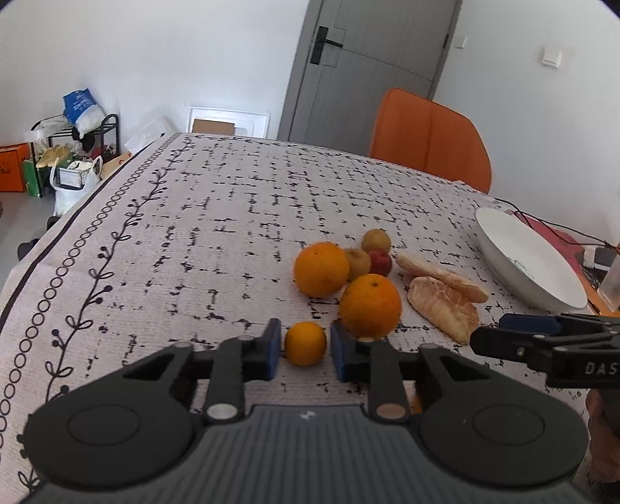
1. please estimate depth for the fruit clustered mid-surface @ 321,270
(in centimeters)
~18.6 centimeters.
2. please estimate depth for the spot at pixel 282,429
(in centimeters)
~5.4 centimeters.
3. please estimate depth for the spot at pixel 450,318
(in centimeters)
~20.2 centimeters.
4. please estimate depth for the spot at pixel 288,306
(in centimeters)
~19.0 centimeters.
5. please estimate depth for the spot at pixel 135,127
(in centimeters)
~139.2 centimeters.
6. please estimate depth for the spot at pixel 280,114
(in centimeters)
~151.5 centimeters.
